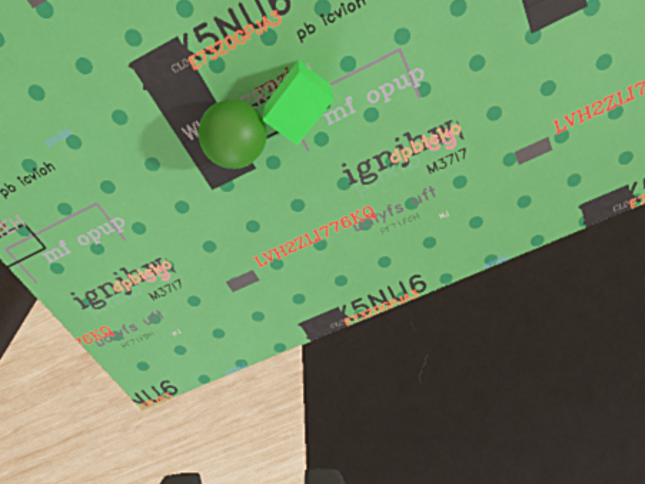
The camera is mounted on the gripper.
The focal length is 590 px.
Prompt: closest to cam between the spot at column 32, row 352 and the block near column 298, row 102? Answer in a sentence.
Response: Comparing the spot at column 32, row 352 and the block near column 298, row 102, the smaller distance from the camera belongs to the block near column 298, row 102.

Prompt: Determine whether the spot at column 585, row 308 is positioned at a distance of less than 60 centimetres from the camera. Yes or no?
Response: no

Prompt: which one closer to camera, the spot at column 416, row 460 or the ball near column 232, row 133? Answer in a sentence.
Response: In this photo, of the spot at column 416, row 460 and the ball near column 232, row 133, the one closer to the camera is the ball near column 232, row 133.

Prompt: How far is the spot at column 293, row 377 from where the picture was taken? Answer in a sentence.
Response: From the viewpoint of this photo, the spot at column 293, row 377 is 173.5 centimetres away.

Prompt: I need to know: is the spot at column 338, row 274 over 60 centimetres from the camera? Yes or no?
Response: no

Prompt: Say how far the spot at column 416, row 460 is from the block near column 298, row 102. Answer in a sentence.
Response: A string stretched from the spot at column 416, row 460 to the block near column 298, row 102 would measure 54.7 centimetres.

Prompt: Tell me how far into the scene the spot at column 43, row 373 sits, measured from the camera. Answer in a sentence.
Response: The distance between the lens and the spot at column 43, row 373 is 167.7 centimetres.

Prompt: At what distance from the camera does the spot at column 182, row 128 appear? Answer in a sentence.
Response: The camera is separated from the spot at column 182, row 128 by 36.3 centimetres.

